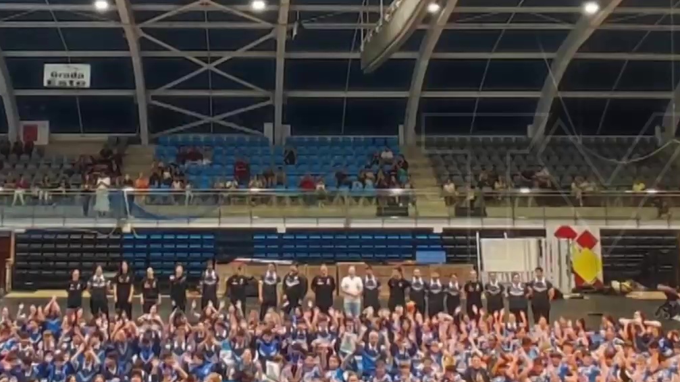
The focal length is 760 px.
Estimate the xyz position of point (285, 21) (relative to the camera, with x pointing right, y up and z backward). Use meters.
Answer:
(-1.97, 5.97, -26.80)

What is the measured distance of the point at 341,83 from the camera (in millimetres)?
32761

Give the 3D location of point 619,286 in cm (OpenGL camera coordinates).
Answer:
(993, -343, -2866)

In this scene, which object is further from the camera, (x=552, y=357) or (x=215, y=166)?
(x=215, y=166)

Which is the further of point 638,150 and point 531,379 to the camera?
point 638,150

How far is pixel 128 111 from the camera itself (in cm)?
3322

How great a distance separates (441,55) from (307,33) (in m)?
5.59

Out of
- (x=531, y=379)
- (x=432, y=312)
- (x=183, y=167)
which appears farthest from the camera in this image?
(x=183, y=167)

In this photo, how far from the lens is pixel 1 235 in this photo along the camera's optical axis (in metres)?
31.3

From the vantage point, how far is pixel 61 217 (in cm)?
2491

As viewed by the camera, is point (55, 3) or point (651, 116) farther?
point (651, 116)

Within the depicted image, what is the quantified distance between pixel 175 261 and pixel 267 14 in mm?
9922

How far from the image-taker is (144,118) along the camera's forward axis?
32138 mm

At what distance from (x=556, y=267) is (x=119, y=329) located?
17148 mm

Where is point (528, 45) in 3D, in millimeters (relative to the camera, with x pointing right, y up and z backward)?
(7365, 5769, -31182)

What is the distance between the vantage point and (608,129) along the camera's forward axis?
1418 inches

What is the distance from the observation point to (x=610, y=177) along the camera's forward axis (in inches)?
1301

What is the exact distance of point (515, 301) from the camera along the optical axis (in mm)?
22264

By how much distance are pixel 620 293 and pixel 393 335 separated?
555 inches

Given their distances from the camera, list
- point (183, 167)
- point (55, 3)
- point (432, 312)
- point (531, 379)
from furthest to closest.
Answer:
point (183, 167) > point (55, 3) > point (432, 312) > point (531, 379)

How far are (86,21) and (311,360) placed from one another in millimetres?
17638

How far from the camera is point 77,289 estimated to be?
70.8 ft

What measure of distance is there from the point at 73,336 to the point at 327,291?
26.8 feet
